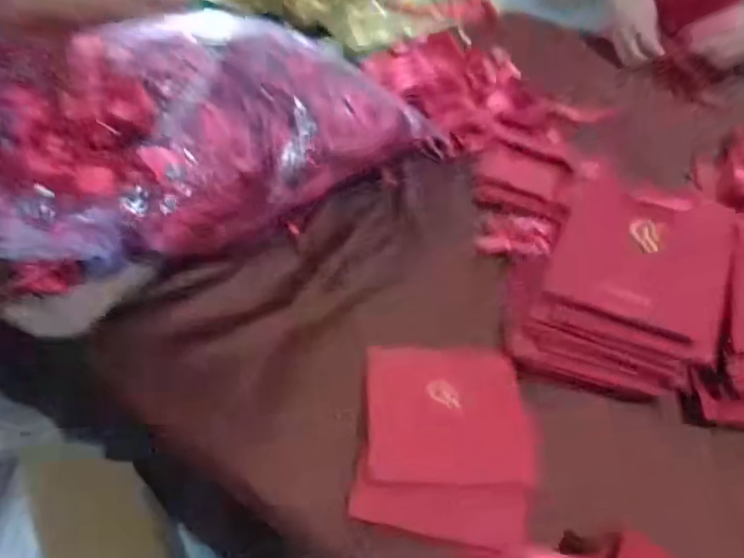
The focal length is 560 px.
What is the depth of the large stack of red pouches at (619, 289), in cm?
53.6
